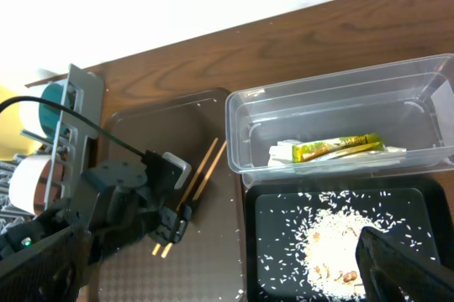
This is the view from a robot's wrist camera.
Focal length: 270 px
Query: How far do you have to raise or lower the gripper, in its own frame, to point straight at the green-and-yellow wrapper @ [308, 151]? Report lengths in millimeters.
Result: down 109 millimeters
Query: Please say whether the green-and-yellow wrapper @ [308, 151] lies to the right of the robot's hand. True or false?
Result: true
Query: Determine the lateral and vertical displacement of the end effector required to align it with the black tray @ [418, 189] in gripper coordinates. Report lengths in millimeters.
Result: right 289 millimeters; down 145 millimeters
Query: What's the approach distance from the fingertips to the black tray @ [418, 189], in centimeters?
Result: 26.5 centimeters
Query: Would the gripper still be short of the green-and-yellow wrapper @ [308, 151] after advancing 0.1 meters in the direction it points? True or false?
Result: true
